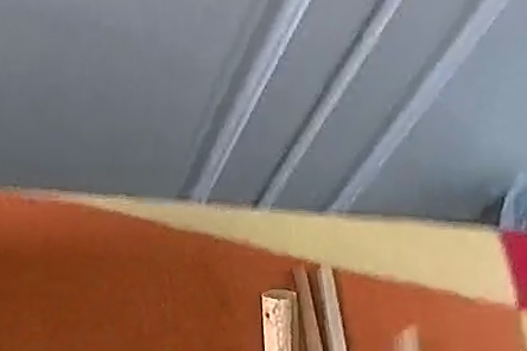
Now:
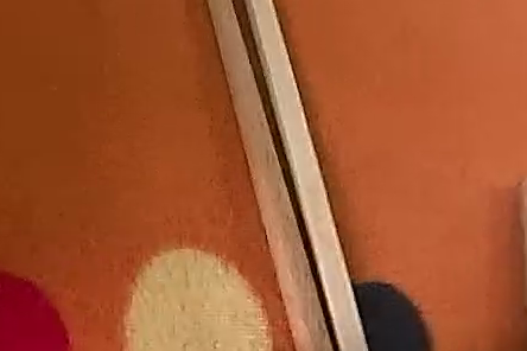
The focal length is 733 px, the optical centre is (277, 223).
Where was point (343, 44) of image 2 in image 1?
out of view
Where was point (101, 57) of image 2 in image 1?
out of view
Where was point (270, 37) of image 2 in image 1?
out of view
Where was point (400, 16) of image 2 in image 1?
[415, 339]
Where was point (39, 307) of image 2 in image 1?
out of view
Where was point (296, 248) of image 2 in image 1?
out of view
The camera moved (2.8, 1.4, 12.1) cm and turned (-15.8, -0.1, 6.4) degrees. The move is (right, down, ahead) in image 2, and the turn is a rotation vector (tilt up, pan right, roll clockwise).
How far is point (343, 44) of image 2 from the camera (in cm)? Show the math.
Same point in image 1: out of view, so can't triangulate
Depth: about 18.4 cm
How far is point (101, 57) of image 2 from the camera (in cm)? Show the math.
Same point in image 1: out of view, so can't triangulate
Depth: about 16.3 cm
